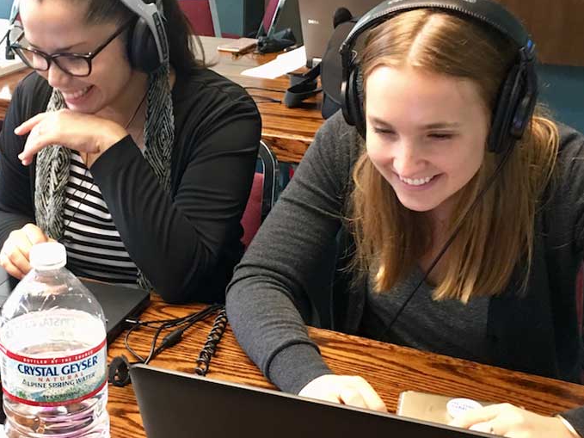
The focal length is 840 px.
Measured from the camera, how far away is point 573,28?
5.47 metres

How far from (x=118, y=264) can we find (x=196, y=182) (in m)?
0.21

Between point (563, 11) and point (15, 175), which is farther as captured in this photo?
point (563, 11)

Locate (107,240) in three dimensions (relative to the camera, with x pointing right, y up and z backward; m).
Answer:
(-0.32, -0.04, -1.40)

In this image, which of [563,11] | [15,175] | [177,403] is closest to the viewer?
[177,403]

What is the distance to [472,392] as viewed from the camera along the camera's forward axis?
0.98 meters

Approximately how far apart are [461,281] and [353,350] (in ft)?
0.63

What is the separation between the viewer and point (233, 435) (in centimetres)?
63

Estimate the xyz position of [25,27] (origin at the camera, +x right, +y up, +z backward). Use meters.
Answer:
(-0.40, 0.29, -1.21)

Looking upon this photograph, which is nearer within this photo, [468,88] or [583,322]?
[468,88]

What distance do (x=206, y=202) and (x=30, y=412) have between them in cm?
61

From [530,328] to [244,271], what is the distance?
399 mm

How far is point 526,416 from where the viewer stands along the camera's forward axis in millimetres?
831

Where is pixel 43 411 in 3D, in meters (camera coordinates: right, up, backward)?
(-0.24, -0.18, -0.78)

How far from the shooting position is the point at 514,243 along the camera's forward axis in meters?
1.12

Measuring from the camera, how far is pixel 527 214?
43.7 inches

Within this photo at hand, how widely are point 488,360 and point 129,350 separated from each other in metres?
0.51

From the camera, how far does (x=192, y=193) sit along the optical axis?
1340 mm

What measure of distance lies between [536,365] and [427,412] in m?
0.37

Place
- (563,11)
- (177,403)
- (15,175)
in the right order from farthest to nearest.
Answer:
(563,11) > (15,175) > (177,403)

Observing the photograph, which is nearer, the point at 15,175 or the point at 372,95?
the point at 372,95

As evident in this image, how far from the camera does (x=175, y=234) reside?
1.26m

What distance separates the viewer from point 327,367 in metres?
0.99
